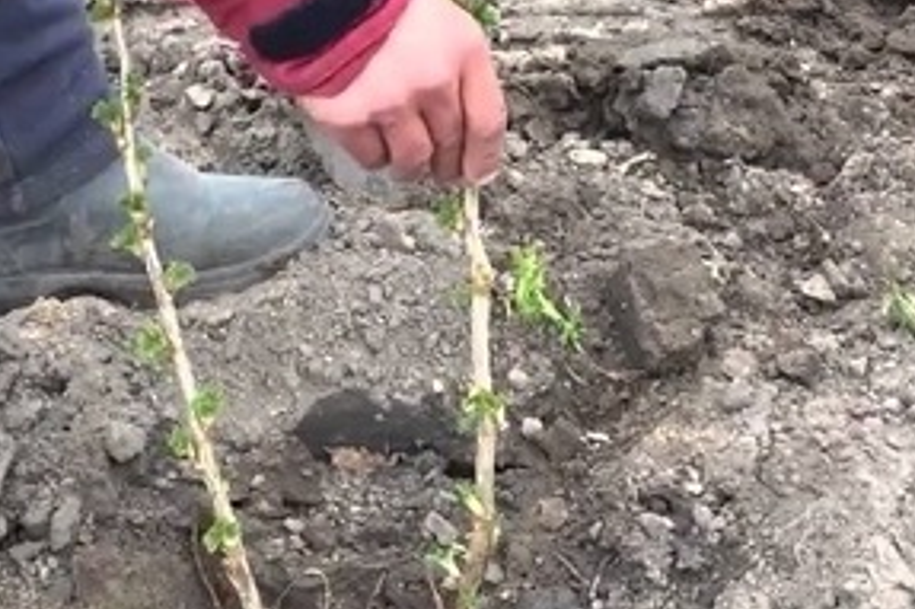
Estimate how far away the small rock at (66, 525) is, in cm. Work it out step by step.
Endpoints: (71, 492), (58, 552)
True span ~ 6.8 cm
Span in the image = sqrt((71 - 58)**2 + (552 - 492)**2) = 61 px
Focal length ~ 2280 px
Depth = focal length * true span / span in the image = 2280 * 6.8 / 61 = 254.2 cm
